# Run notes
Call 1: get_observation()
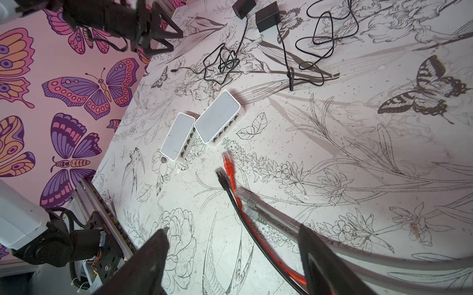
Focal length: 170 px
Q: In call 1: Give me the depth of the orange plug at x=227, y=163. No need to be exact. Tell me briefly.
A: Close to 0.30 m.
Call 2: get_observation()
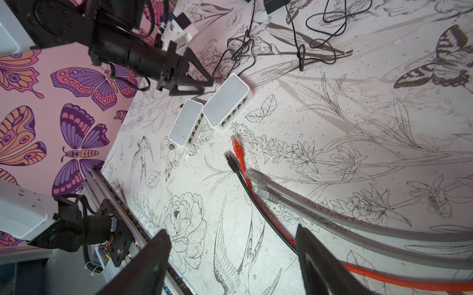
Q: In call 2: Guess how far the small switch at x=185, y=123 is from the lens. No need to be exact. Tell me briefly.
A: 0.38 m or so.
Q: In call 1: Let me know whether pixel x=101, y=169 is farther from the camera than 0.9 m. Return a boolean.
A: false
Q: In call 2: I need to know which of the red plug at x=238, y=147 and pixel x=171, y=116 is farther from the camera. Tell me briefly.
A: I'd go with pixel x=171, y=116.
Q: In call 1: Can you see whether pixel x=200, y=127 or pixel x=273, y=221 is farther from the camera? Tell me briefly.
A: Pixel x=200, y=127 sits farther back.
